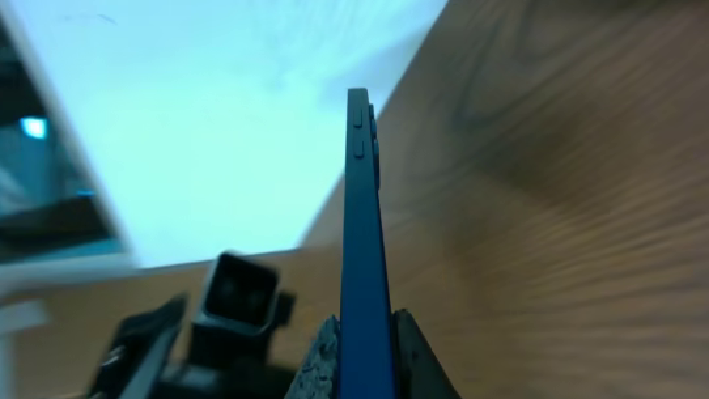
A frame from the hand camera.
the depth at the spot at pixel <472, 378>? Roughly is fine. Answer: 411mm.
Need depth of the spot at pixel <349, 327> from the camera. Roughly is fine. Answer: 78mm.
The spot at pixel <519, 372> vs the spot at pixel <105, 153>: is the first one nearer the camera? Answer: Yes.
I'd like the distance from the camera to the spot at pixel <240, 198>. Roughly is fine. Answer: 703mm.
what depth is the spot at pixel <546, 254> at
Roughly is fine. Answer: 315mm.
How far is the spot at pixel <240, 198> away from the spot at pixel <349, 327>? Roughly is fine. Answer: 653mm.
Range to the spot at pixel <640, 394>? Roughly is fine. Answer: 254mm.
